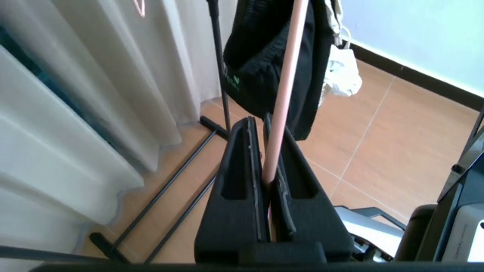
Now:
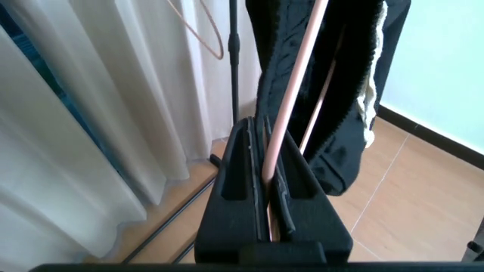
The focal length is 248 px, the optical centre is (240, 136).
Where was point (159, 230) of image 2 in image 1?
[160, 194]
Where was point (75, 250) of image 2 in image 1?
[79, 221]
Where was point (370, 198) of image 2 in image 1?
[358, 142]
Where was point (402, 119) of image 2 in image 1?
[388, 61]
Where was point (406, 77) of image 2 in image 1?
[392, 17]
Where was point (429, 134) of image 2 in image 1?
[414, 75]
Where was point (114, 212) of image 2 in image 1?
[112, 182]
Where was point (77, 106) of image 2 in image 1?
[53, 77]
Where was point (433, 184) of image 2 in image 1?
[418, 123]
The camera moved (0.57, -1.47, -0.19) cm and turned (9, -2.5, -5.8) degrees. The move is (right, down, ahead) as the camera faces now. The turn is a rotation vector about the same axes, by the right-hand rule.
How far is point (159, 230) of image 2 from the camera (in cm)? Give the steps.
Same point in image 1: (160, 194)
Lens distortion: small
Corrected for the turn = (160, 194) rotated by (-9, 2.5, 5.8) degrees = (161, 227)
Parallax in y = 227 - 230 = -3 px, too small to triangulate
Estimated depth ≈ 117.6 cm
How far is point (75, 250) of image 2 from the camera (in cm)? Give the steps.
Same point in image 1: (79, 221)
Lens distortion: small
Corrected for the turn = (79, 221) rotated by (-9, 2.5, 5.8) degrees = (75, 247)
Parallax in y = 247 - 250 = -3 px, too small to triangulate
Estimated depth ≈ 101.3 cm
